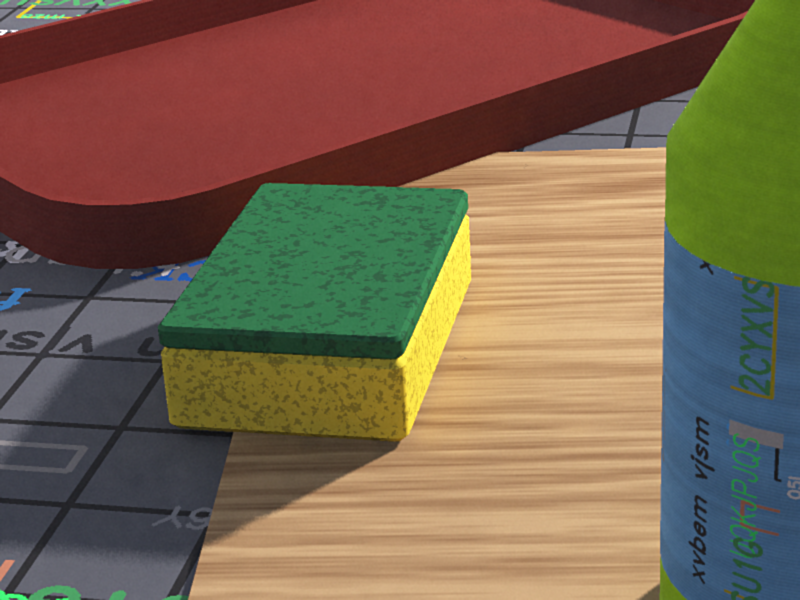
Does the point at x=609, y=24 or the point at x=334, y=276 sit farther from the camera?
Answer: the point at x=609, y=24
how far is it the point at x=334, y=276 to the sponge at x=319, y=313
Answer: 0.021 m
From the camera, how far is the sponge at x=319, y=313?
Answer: 0.421 m
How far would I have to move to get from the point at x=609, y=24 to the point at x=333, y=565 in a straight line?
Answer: 0.385 m
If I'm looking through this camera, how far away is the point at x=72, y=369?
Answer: 0.467 m
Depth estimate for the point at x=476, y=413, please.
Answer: 0.431 m
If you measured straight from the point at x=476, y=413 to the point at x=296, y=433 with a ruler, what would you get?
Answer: 0.044 m
